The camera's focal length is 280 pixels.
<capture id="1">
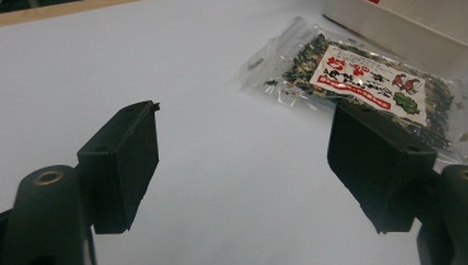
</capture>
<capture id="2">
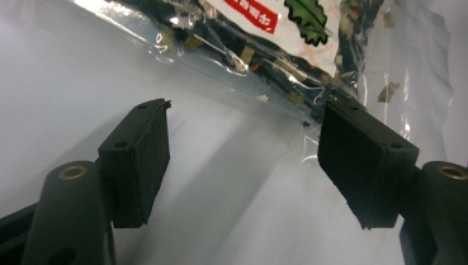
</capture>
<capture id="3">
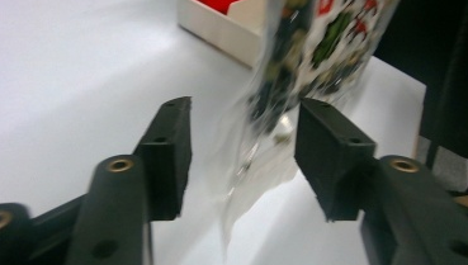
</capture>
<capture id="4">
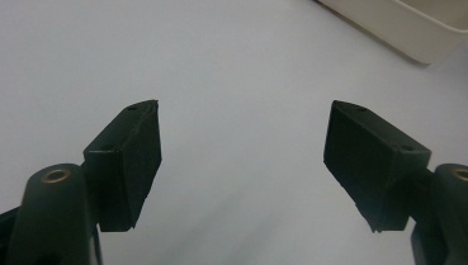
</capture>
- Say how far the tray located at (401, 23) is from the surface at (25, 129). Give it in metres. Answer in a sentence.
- The 3D distance between the tray located at (401, 23) and the surface at (25, 129) comes to 0.377m.
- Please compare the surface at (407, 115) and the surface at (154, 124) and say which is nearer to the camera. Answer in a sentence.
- Between the surface at (407, 115) and the surface at (154, 124), the lens is nearest to the surface at (154, 124).
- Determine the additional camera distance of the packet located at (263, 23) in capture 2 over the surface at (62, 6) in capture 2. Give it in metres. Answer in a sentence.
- Measured from the camera, the packet located at (263, 23) in capture 2 sits behind the surface at (62, 6) in capture 2 by 0.020m.
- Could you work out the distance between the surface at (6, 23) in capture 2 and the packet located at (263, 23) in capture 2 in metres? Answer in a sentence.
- distance from the surface at (6, 23) in capture 2 to the packet located at (263, 23) in capture 2 is roughly 0.095m
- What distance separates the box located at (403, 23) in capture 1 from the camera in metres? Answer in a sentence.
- Measured from the camera, the box located at (403, 23) in capture 1 is 0.359m away.
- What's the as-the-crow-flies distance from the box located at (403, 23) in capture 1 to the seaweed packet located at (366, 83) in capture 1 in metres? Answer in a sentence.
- distance from the box located at (403, 23) in capture 1 to the seaweed packet located at (366, 83) in capture 1 is roughly 0.126m
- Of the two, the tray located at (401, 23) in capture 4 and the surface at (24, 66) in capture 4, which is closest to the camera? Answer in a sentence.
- Of the surface at (24, 66) in capture 4 and the tray located at (401, 23) in capture 4, the one nearer the lens is the surface at (24, 66) in capture 4.
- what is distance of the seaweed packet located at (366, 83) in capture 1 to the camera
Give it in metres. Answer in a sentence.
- The camera is separated from the seaweed packet located at (366, 83) in capture 1 by 0.306m.
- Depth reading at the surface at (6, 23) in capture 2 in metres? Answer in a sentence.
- The camera sees the surface at (6, 23) in capture 2 at a depth of 0.091m.
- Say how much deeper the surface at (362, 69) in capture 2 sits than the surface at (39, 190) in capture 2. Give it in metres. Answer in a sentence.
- Measured from the camera, the surface at (362, 69) in capture 2 sits behind the surface at (39, 190) in capture 2 by 0.065m.
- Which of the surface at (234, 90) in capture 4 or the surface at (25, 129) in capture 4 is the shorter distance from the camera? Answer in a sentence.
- Of the surface at (234, 90) in capture 4 and the surface at (25, 129) in capture 4, the camera is closer to the surface at (25, 129) in capture 4.
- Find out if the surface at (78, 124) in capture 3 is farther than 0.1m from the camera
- Yes.
